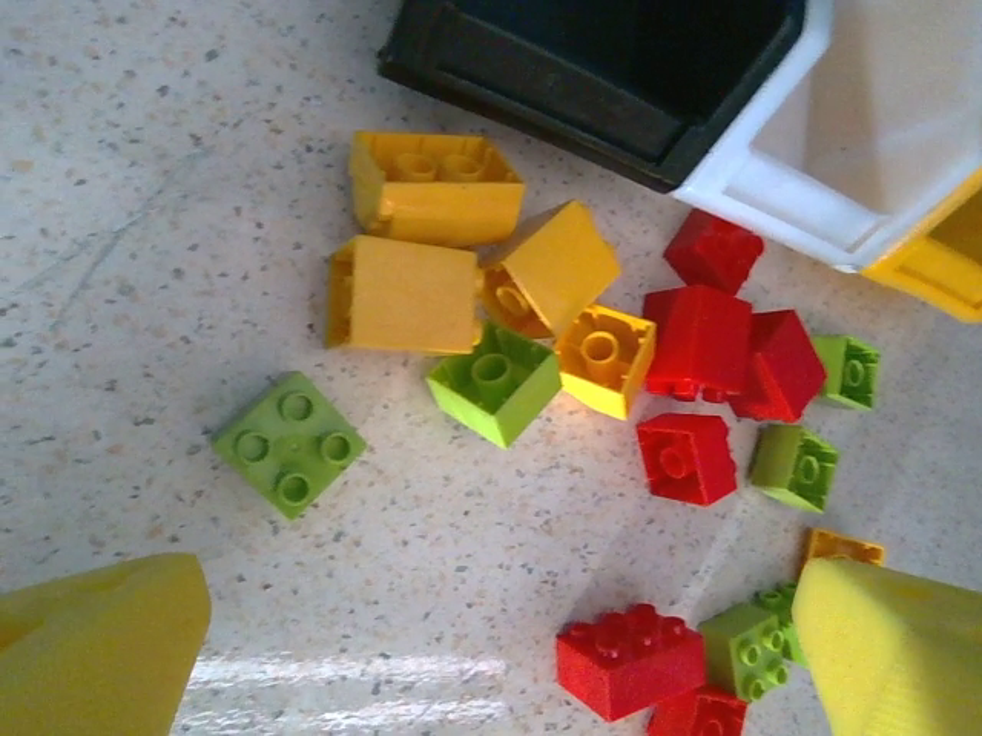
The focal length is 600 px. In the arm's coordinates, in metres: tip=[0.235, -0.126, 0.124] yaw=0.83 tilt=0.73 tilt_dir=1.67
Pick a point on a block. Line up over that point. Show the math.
Block: at (292, 443)
Spot straight below the gripper: (335, 495)
Error right in the image ~ -0.013 m
Error up in the image ~ 0.015 m
Image right, in the arm's axes = (cos(yaw), sin(yaw)) = (cos(0.83), sin(0.83)) = (0.675, 0.738)
Image up, in the arm's axes = (-sin(yaw), cos(yaw)) = (-0.738, 0.675)
Move = error right * image right + error up * image up = -0.013 * (0.675, 0.738) + 0.015 * (-0.738, 0.675) = (-0.020, 0.001) m
Goal = tip + move = (0.235, -0.126) + (-0.020, 0.001) = (0.215, -0.125) m
Length of the move = sqrt((-0.020)**2 + 0.001**2) = 0.02002 m
Lined up before moving (within 0.02 m)? 0.02002 >= 0.02, so no
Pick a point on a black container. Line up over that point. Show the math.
Black container: at (560, 52)
Spot straight below the gripper: (335, 495)
Error right in the image ~ 0.062 m
Error up in the image ~ 0.138 m
Image right, in the arm's axes = (cos(yaw), sin(yaw)) = (cos(0.83), sin(0.83)) = (0.675, 0.738)
Image up, in the arm's axes = (-sin(yaw), cos(yaw)) = (-0.738, 0.675)
Move = error right * image right + error up * image up = 0.062 * (0.675, 0.738) + 0.138 * (-0.738, 0.675) = (-0.060, 0.139) m
Goal = tip + move = (0.235, -0.126) + (-0.060, 0.139) = (0.175, 0.013) m
Length of the move = sqrt((-0.060)**2 + 0.139**2) = 0.151 m
Lined up before moving (within 0.02 m)? 0.151 >= 0.02, so no
